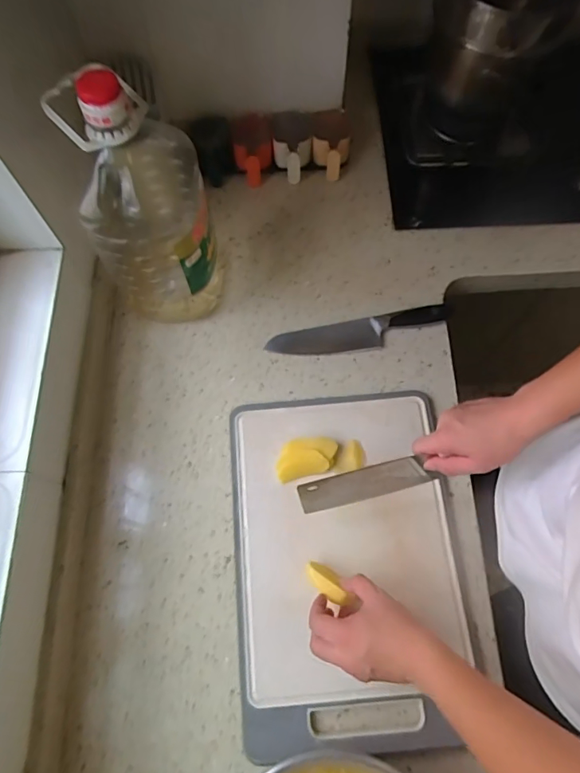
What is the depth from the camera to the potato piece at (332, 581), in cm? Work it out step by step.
Edges: (310, 561), (345, 605)
Real size across the line of sight: about 6.8 cm
Apparent size = sqrt((345 - 310)^2 + (605 - 561)^2) = 56 px
Focal length: about 490 px
Depth = focal length * real size / apparent size = 490 * 6.8 / 56 = 59.5 cm
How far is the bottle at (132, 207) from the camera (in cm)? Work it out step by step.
Edges: (94, 62), (186, 321)
Real size across the line of sight: about 35.6 cm
Apparent size = sqrt((186 - 94)^2 + (321 - 62)^2) = 275 px
Depth = focal length * real size / apparent size = 490 * 35.6 / 275 = 63.4 cm
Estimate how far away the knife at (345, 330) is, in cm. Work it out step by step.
Edges: (266, 351), (447, 316)
Real size across the line of sight: about 28.1 cm
Apparent size = sqrt((447 - 266)^2 + (351 - 316)^2) = 184 px
Depth = focal length * real size / apparent size = 490 * 28.1 / 184 = 74.8 cm
